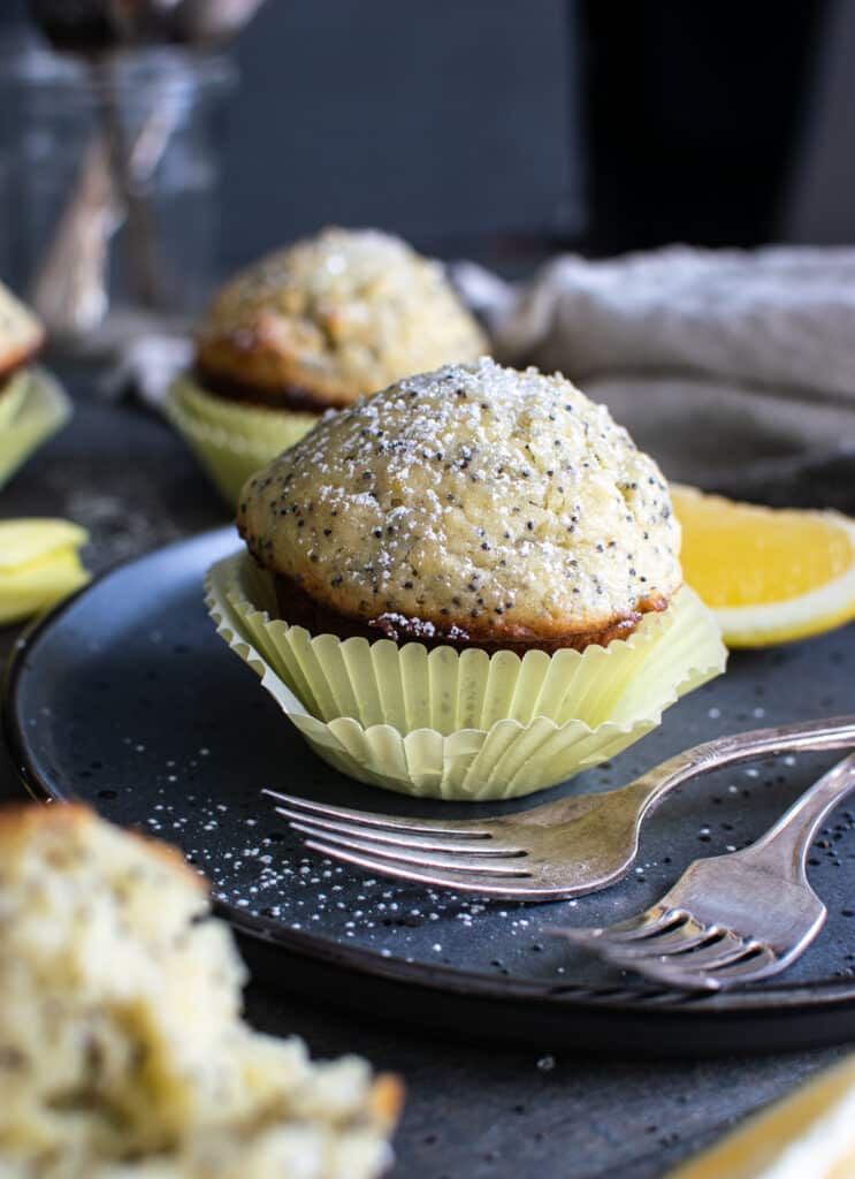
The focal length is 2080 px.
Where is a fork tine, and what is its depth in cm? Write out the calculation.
Location: (396, 837)
Endpoints: (279, 814), (525, 853)
Size in the image = √((525 - 279)² + (853 - 814)²) = 249 px
Real size ≈ 3.8 cm
Depth = focal length · real size / size in the image = 2080 · 3.8 / 249 = 31.7 cm
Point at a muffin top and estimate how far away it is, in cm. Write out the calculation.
Location: (471, 514)
Endpoints: (242, 500), (676, 525)
Size in the image = √((676 - 242)² + (525 - 500)²) = 435 px
Real size ≈ 7.2 cm
Depth = focal length · real size / size in the image = 2080 · 7.2 / 435 = 34.4 cm
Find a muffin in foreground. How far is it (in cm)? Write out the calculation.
Location: (464, 586)
Endpoints: (220, 561), (711, 615)
Size in the image = √((711 - 220)² + (615 - 561)²) = 494 px
Real size ≈ 8.2 cm
Depth = focal length · real size / size in the image = 2080 · 8.2 / 494 = 34.5 cm
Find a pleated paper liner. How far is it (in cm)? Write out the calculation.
Location: (464, 694)
Endpoints: (220, 634), (722, 670)
Size in the image = √((722 - 220)² + (670 - 634)²) = 503 px
Real size ≈ 8.3 cm
Depth = focal length · real size / size in the image = 2080 · 8.3 / 503 = 34.3 cm
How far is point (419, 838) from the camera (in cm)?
31.7
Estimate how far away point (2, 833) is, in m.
0.24
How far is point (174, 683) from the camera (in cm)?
37.8
